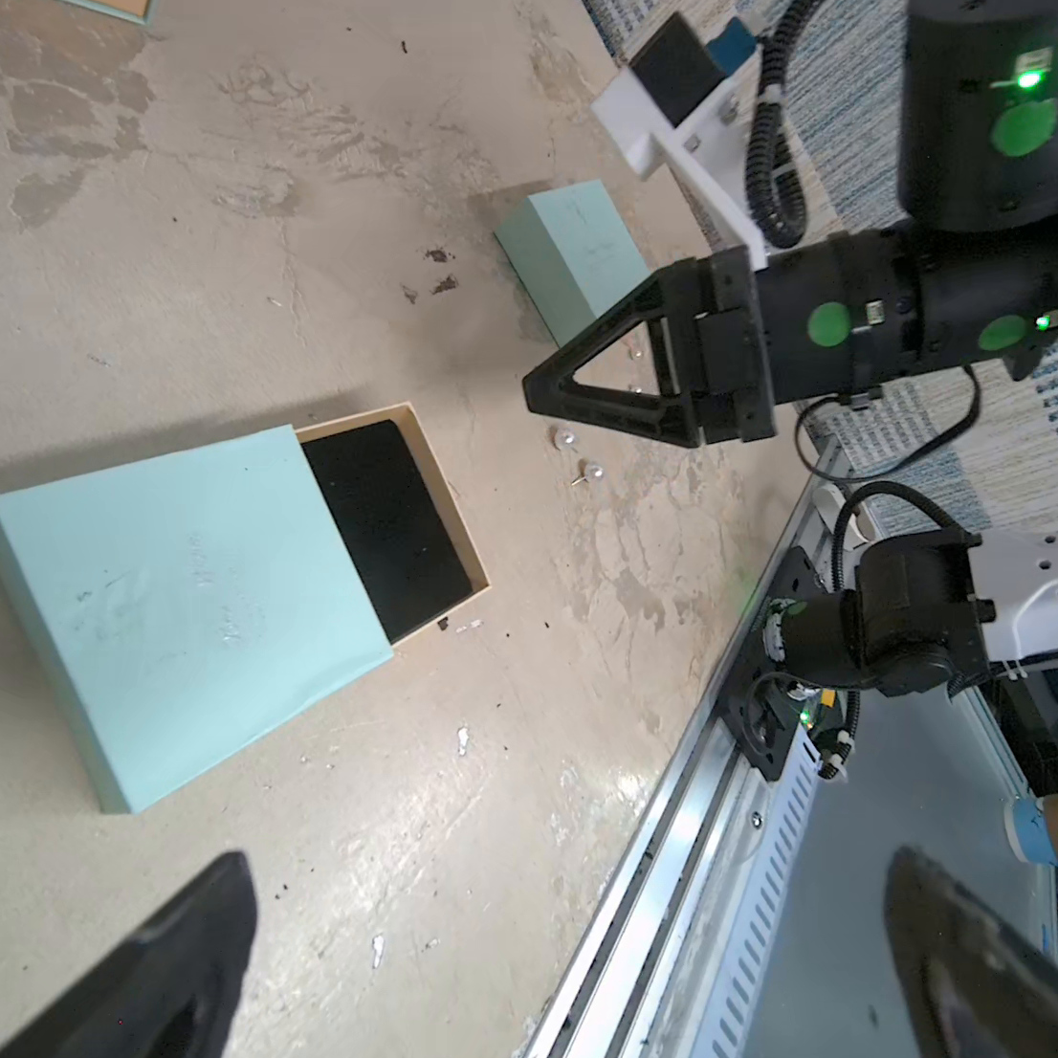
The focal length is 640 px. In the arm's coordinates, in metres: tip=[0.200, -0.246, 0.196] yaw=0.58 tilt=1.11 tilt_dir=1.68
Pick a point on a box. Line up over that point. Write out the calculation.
Box: at (569, 246)
Going straight down, the gripper lands at: (217, 861)
Offset right in the picture ≈ 0.119 m
Offset up in the picture ≈ 0.315 m
Picture right, in the arm's axes = (cos(yaw), sin(yaw)) = (cos(0.58), sin(0.58)) = (0.836, 0.548)
Picture up, in the arm's axes = (-sin(yaw), cos(yaw)) = (-0.548, 0.836)
Move = offset right × picture right + offset up × picture up = 0.119 × (0.836, 0.548) + 0.315 × (-0.548, 0.836) = (-0.073, 0.329) m
New position = tip + move = (0.200, -0.246) + (-0.073, 0.329) = (0.127, 0.083) m
Length of the move = √((-0.073)² + 0.329²) = 0.337 m
Lined up before the move (within 0.02 m)? 0.337 ≥ 0.02, so no
